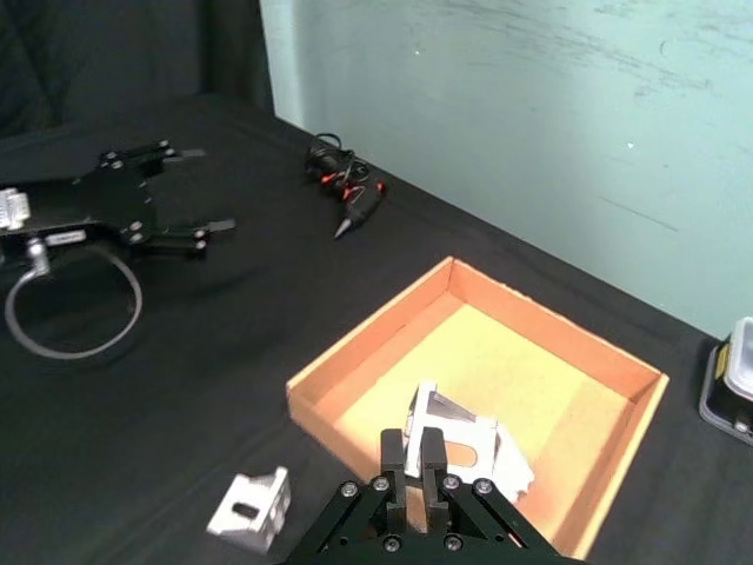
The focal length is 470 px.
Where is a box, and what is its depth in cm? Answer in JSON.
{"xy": [577, 400], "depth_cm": 36.9}
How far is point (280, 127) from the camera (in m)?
0.705
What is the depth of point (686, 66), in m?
0.573
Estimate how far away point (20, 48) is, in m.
0.655
